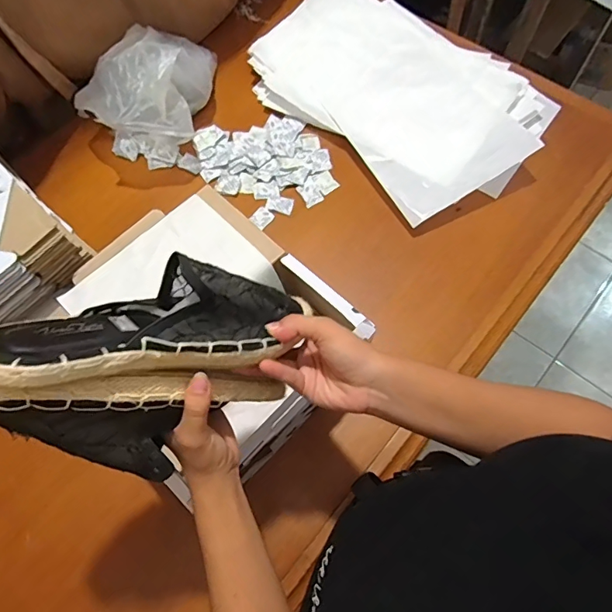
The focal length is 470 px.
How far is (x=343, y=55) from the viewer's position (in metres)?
0.842

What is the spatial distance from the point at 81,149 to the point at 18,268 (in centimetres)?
32.0

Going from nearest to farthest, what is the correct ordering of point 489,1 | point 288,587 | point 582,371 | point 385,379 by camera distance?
point 385,379
point 288,587
point 582,371
point 489,1

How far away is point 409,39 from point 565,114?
0.287m

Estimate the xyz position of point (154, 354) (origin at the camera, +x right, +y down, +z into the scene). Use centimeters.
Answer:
(-10.2, 3.3, 31.3)

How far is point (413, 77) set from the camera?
2.666 ft

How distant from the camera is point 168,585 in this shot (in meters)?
0.532

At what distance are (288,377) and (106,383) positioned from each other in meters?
0.137

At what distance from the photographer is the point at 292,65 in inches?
32.15

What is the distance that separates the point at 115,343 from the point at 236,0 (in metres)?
0.850

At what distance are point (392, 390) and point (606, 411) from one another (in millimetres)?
173

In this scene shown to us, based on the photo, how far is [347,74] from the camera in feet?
2.704

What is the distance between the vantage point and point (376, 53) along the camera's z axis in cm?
83.8

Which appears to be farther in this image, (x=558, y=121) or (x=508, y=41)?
(x=508, y=41)

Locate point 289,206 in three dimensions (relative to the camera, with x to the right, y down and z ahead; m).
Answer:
(-0.026, -0.152, 0.738)

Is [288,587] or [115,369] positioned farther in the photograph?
[288,587]

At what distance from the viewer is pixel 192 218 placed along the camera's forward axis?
60.1 centimetres

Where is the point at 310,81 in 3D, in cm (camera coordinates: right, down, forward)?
(0.7, -37.3, 81.0)

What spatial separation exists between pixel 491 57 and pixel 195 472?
2.664 ft

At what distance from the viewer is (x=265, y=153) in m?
0.761

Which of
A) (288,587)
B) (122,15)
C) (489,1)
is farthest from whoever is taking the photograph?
(489,1)

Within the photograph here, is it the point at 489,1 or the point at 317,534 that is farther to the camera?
the point at 489,1

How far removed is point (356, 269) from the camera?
69.9 centimetres
